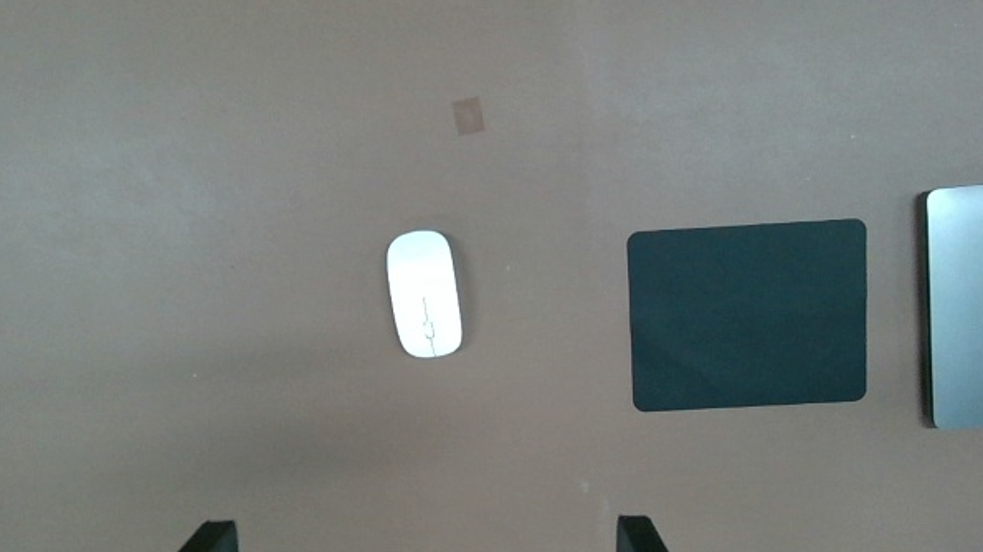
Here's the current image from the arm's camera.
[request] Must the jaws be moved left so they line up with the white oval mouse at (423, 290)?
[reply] yes
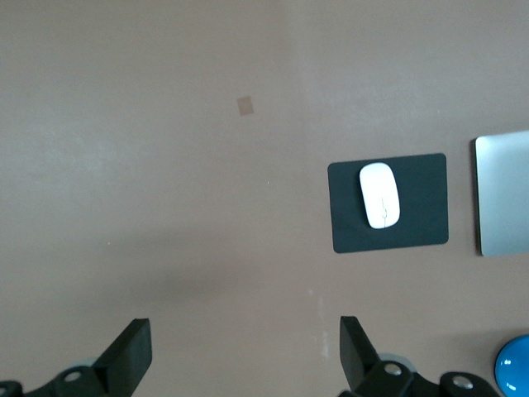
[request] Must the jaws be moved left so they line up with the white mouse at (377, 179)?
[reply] no
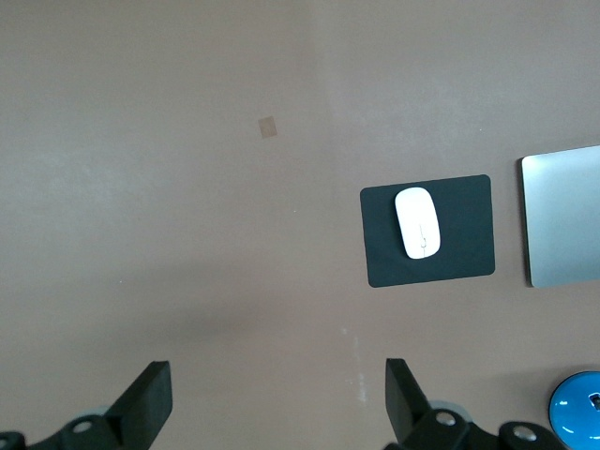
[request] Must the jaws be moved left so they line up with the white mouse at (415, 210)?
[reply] no
